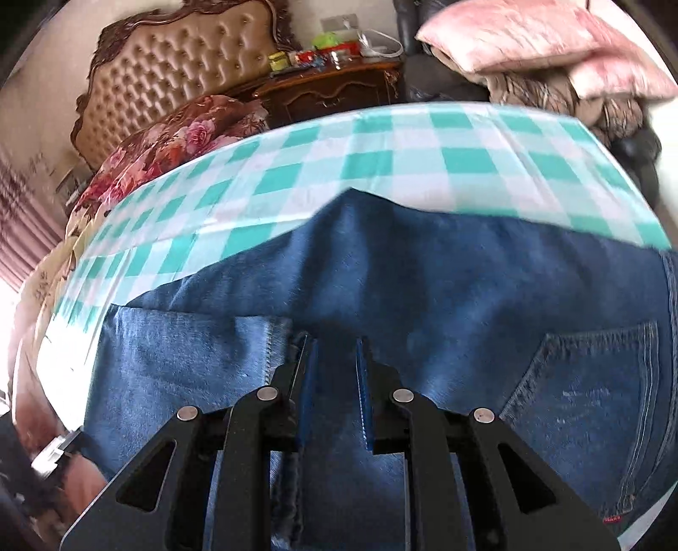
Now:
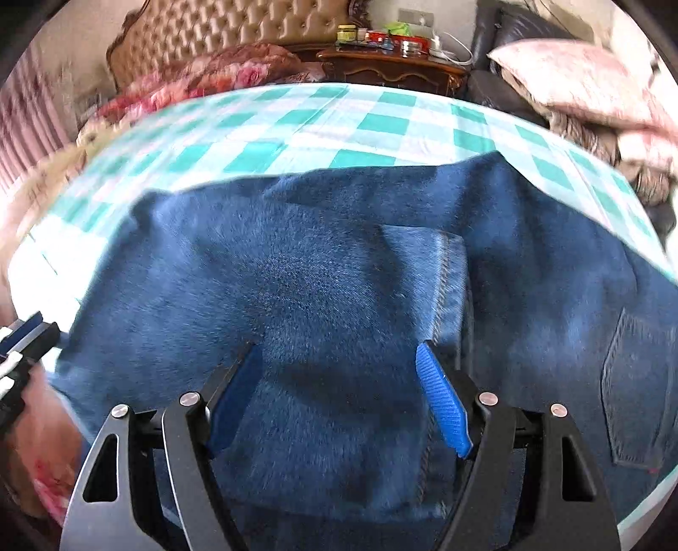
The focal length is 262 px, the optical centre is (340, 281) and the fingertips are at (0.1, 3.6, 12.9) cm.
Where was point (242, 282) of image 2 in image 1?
[162, 377]
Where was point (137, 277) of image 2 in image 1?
[116, 376]
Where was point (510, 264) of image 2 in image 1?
[353, 326]
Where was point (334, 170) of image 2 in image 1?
[212, 266]
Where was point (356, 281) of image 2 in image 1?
[218, 370]
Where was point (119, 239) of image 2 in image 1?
[102, 346]
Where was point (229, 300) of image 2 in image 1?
[157, 390]
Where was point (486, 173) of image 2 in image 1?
[334, 225]
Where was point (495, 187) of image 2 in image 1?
[345, 238]
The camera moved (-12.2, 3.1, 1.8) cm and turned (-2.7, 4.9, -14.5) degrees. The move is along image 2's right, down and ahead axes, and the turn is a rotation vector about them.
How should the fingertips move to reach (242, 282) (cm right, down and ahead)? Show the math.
Same point in image 1: (162, 377)
Lens distortion: too large to triangulate
Depth ≈ 14.3 cm
Right of the camera ≈ -5.6 cm
Down from the camera ≈ 0.1 cm
From the fingertips = (right, down, depth) - fingertips = (-5.6, 0.1, 14.3) - (0.1, 3.6, 12.9) = (-5.7, -3.5, 1.4) cm
Between the fingers? no
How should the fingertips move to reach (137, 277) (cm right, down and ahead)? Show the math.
Same point in image 1: (116, 376)
Lens distortion: too large to triangulate
Depth ≈ 15.1 cm
Right of the camera ≈ -15.1 cm
Down from the camera ≈ -0.2 cm
From the fingertips = (right, down, depth) - fingertips = (-15.1, -0.2, 15.1) - (0.1, 3.6, 12.9) = (-15.2, -3.8, 2.2) cm
Between the fingers? no
